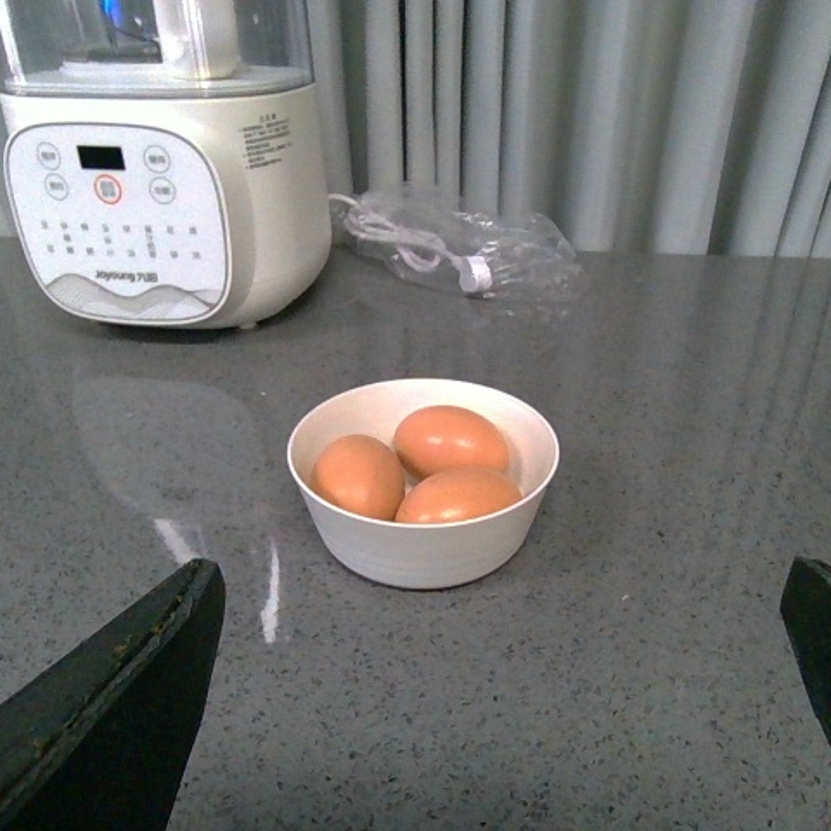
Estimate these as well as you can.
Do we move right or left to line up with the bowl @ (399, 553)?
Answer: I'm going with left.
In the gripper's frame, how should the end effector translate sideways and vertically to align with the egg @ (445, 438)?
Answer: In the gripper's own frame, pointing the fingers straight at the egg @ (445, 438) calls for a shift of 0.3 centimeters left and 9.8 centimeters down.
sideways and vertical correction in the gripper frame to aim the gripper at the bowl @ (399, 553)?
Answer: Move the gripper 2.2 centimeters left and 10.6 centimeters down.
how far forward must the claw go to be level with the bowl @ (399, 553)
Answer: Estimated 12.9 centimeters.
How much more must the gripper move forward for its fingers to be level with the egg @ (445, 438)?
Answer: 20.0 centimeters forward.
